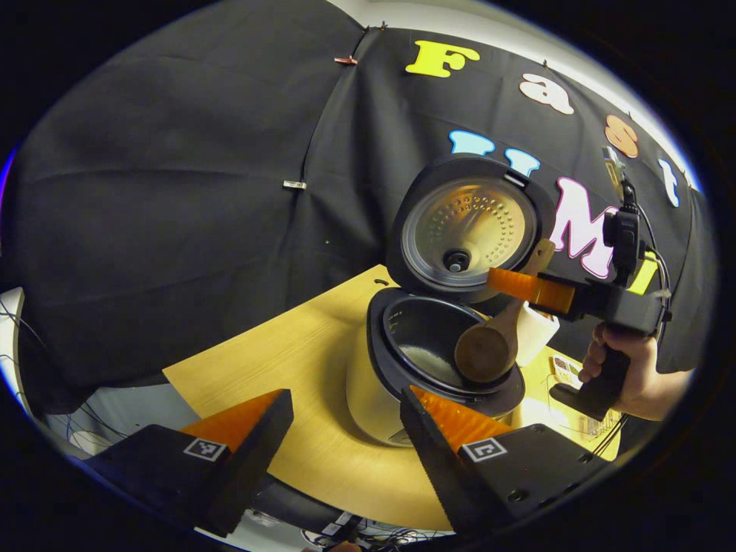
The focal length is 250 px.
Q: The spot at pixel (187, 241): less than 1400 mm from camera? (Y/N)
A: Y
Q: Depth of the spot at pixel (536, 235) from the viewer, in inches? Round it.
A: ~12 in
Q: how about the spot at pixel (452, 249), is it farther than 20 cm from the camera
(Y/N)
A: Y
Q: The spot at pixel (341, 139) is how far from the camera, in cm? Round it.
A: ~86 cm
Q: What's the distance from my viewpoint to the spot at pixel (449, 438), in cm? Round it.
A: ~8 cm
